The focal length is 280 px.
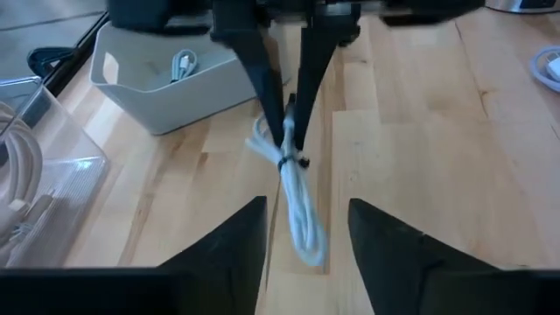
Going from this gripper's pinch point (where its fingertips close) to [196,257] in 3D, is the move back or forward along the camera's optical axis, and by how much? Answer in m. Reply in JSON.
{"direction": "back", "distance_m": 0.047}

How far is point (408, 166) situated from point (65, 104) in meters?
0.448

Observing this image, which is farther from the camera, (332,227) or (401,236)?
(332,227)

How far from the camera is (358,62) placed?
1.037 ft

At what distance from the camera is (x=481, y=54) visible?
0.927ft

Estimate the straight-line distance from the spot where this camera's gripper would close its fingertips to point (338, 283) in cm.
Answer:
10.5

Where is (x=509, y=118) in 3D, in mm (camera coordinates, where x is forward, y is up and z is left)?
(233, 35, -189)

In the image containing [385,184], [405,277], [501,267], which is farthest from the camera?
[385,184]

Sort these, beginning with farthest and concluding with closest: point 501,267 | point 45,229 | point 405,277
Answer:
point 45,229 > point 501,267 > point 405,277

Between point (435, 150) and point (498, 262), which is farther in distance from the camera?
point (435, 150)

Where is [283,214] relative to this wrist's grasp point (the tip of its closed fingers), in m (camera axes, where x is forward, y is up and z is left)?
(0.118, -0.024, 0.010)

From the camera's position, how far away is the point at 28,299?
3.7cm

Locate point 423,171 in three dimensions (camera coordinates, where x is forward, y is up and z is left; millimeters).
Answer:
(223, -9, -111)

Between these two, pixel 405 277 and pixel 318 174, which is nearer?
pixel 405 277

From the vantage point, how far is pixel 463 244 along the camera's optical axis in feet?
0.610

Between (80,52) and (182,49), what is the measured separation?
19.9cm

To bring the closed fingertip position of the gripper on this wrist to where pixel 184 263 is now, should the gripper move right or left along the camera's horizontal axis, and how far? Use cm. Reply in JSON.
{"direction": "left", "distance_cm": 3.1}

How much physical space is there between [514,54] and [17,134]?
1.480 feet

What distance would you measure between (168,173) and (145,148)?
54mm

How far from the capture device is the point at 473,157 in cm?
22.0

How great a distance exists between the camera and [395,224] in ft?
0.266

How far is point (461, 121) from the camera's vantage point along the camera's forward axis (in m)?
0.242

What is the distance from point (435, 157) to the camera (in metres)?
0.228

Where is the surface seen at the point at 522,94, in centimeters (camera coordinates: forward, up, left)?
(24.4, 5.7, -20.9)

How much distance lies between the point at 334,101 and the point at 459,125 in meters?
0.114

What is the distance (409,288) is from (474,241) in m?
0.158

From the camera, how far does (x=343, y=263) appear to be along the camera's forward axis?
7.70 inches
